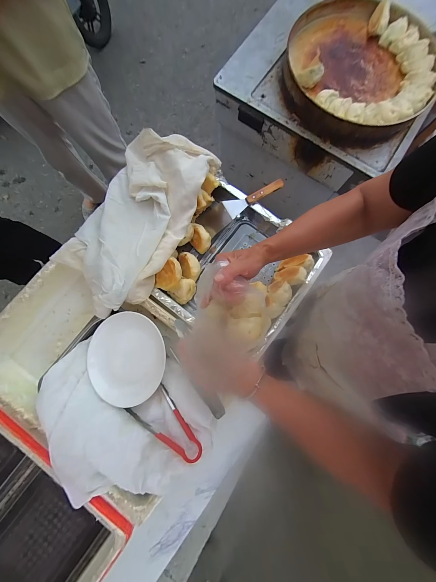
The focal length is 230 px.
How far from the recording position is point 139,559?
594 millimetres

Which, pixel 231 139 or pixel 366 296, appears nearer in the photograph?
pixel 366 296

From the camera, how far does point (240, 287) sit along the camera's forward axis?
0.37m

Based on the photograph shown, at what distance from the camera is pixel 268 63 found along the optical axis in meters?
0.83

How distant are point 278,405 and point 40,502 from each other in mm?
703

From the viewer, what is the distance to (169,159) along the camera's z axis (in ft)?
2.06

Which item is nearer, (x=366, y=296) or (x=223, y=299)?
(x=366, y=296)

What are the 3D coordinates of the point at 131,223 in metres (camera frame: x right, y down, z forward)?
(-0.233, -0.182, 0.609)

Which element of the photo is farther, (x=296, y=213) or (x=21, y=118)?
(x=296, y=213)

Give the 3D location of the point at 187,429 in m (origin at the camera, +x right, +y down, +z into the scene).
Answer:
(-0.068, 0.305, 0.499)

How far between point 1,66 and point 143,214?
0.50 metres

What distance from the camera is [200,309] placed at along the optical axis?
44.9 centimetres

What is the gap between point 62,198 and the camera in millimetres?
1461

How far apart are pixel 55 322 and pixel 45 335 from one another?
41 millimetres

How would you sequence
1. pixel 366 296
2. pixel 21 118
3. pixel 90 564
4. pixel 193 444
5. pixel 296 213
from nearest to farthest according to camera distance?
pixel 366 296, pixel 193 444, pixel 90 564, pixel 21 118, pixel 296 213

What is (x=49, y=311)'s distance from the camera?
0.66m

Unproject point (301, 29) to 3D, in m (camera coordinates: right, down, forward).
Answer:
(0.284, -0.890, 0.773)

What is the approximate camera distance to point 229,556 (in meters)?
1.18

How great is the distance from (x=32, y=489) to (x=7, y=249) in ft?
2.95

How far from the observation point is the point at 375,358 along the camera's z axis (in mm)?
274

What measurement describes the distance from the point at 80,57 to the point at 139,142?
32.8 centimetres

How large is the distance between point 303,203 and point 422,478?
1122mm

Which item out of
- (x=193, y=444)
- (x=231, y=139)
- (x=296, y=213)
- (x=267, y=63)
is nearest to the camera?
(x=193, y=444)
